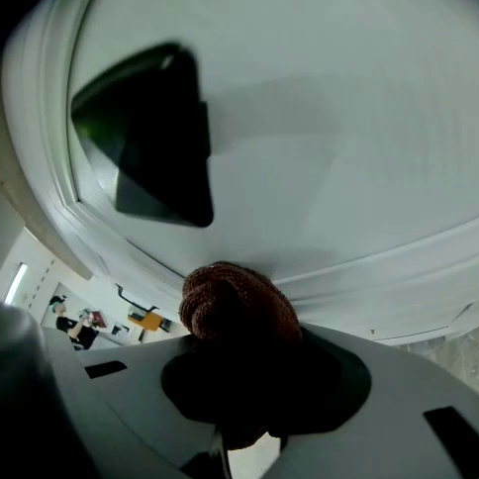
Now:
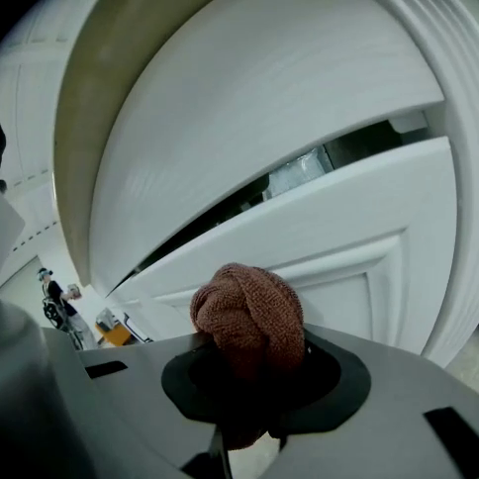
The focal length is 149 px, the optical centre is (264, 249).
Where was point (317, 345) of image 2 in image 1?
on the gripper
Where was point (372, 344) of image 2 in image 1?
on the gripper
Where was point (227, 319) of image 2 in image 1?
moved
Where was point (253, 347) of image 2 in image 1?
moved
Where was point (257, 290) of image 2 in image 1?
moved
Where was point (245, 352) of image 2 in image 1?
moved
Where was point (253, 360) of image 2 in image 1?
moved
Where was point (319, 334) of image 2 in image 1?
on the gripper
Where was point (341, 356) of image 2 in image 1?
on the gripper
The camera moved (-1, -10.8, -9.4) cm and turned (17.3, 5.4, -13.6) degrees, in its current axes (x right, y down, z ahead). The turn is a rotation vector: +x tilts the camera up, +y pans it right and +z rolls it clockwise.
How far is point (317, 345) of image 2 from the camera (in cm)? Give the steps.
Same point in image 1: it moves with the camera, so can't triangulate
Depth ≈ 7.0 cm
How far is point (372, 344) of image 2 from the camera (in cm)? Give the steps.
Same point in image 1: it moves with the camera, so can't triangulate
Depth ≈ 6.2 cm
